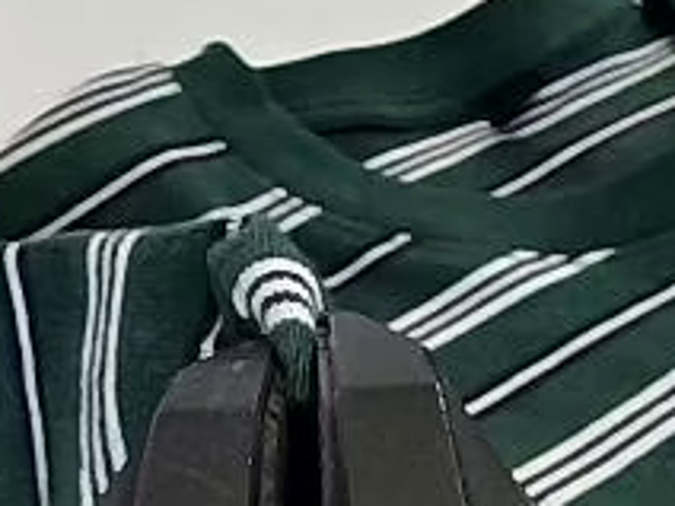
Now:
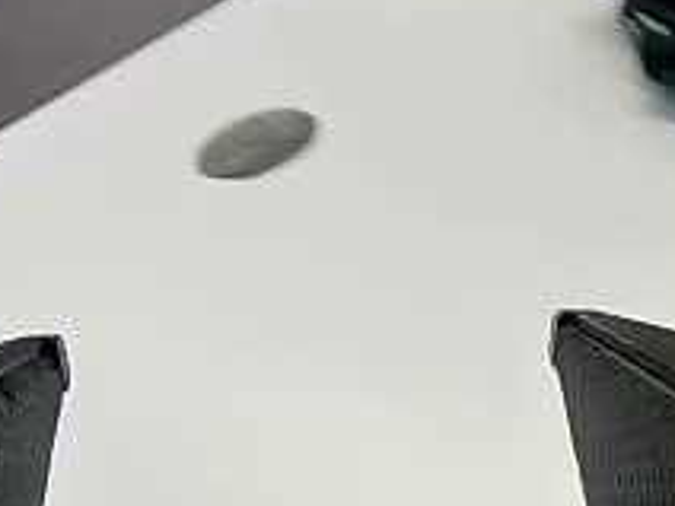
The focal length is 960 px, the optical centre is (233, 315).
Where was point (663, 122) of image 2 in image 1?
out of view
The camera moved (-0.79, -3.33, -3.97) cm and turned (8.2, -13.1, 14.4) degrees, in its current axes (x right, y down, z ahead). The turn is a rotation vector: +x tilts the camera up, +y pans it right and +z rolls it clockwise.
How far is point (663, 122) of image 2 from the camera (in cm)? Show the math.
Same point in image 1: out of view, so can't triangulate
Depth by eye ~ 35.2 cm
